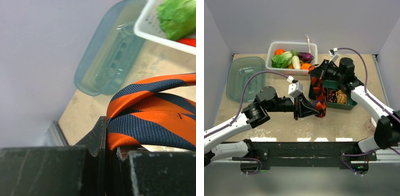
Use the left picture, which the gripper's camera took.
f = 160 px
Which is the far one, the spot at (32, 166) or the tub at (111, 53)?
The tub at (111, 53).

Could you check if the spot at (132, 103) is closer to the camera than 5 cm?
Nope.

How far off is the spot at (111, 32) from whoever took this picture? Roughly is fine.
Around 67 cm.

